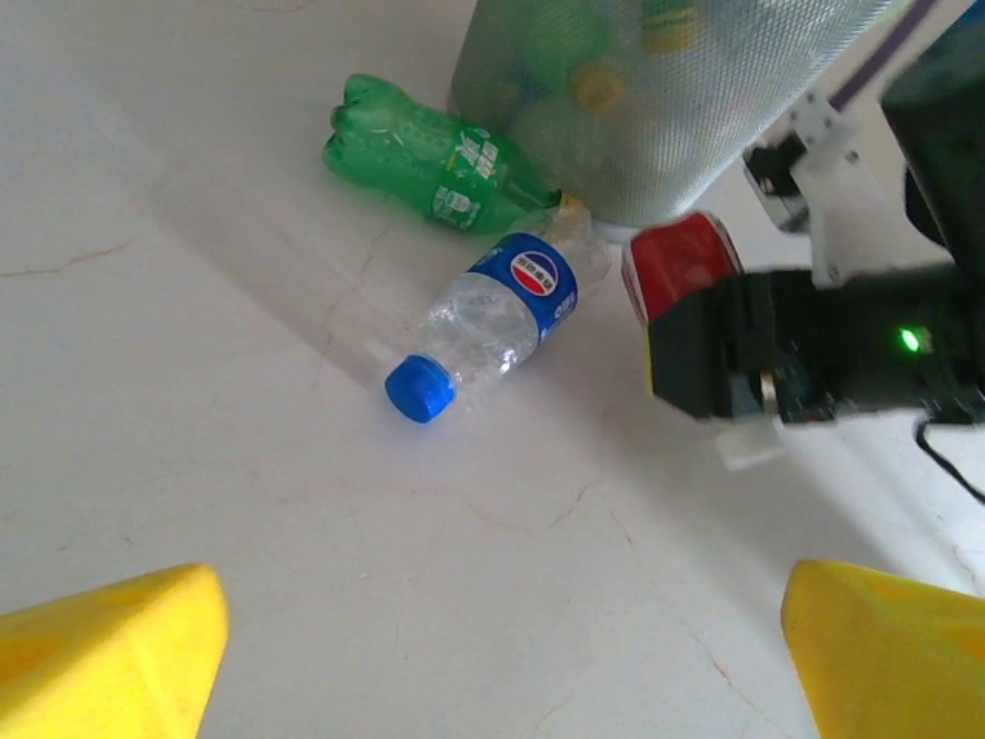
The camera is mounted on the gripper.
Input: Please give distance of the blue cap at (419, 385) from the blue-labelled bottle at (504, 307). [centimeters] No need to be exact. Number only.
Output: 6
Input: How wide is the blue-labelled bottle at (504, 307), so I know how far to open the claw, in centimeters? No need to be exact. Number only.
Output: 5
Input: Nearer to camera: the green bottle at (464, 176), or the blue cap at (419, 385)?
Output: blue cap
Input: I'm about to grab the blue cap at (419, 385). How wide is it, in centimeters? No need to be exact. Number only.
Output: 3
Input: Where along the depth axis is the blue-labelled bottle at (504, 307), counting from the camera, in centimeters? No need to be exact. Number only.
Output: 30
